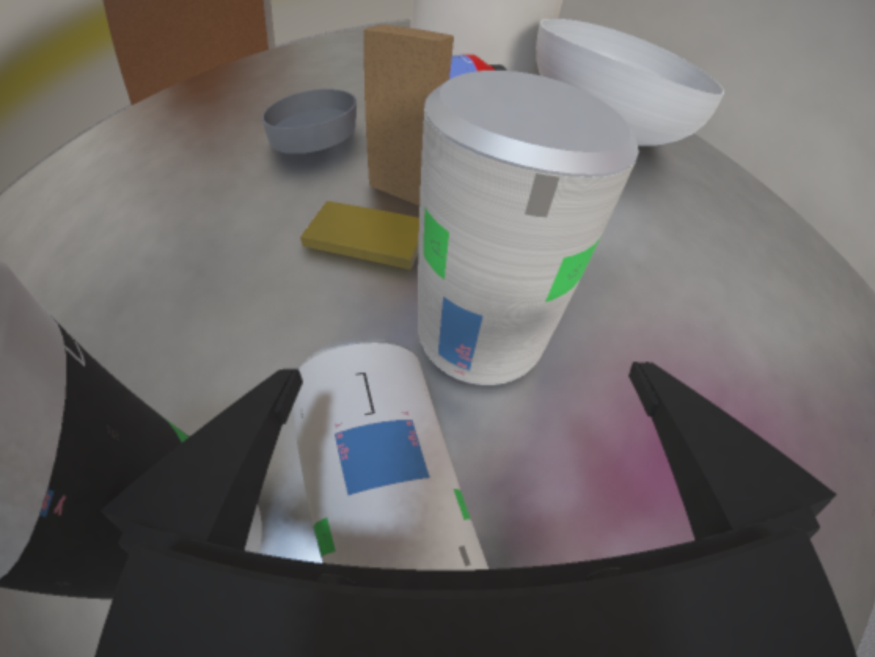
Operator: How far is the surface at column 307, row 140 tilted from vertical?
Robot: 5 degrees
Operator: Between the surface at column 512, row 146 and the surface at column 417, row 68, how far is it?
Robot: 5.3 inches
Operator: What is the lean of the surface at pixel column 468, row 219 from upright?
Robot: 0 degrees
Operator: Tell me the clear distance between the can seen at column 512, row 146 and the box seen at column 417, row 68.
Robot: 2.7 inches
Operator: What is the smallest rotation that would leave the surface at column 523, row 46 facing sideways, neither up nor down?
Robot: 2 degrees
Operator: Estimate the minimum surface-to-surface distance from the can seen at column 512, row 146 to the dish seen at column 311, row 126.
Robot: 7.0 inches
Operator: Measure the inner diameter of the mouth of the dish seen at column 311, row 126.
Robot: 3.2 inches
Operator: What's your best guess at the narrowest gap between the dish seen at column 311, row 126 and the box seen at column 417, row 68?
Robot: 2.6 inches
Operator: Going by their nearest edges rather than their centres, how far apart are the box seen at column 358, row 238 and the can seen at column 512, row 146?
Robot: 0.9 inches
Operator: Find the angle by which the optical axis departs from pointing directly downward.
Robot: 34 degrees
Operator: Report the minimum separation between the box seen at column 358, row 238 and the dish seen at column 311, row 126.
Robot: 3.3 inches
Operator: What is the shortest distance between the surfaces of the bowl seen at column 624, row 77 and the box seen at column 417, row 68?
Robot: 6.3 inches
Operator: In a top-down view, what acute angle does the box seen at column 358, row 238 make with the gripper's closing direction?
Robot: 14 degrees
